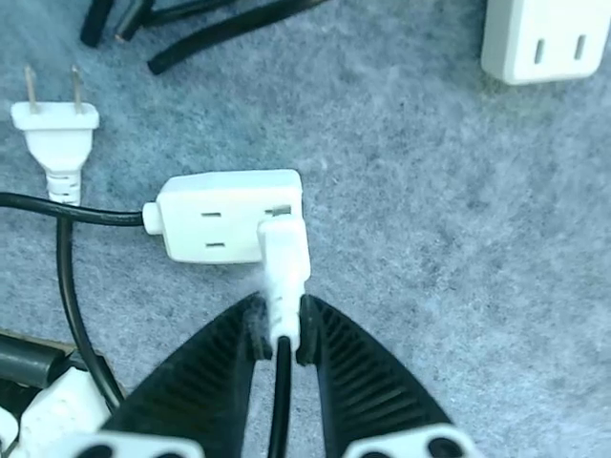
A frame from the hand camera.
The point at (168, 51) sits 0.138 meters from the camera.
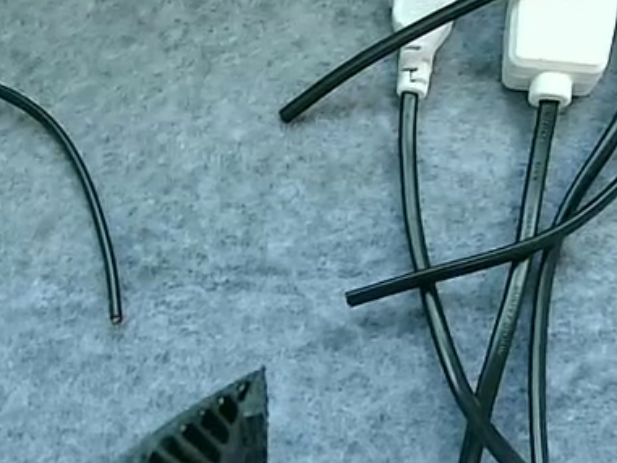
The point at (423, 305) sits 0.197 meters from the camera.
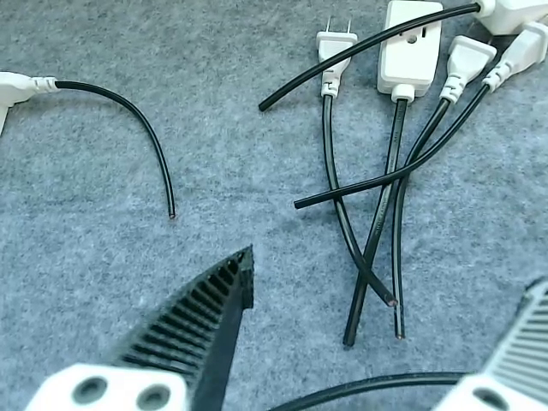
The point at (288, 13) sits 0.250 meters from the camera.
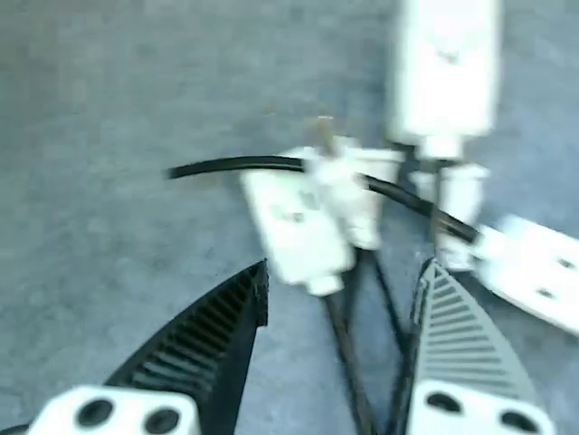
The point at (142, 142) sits 0.179 meters from the camera.
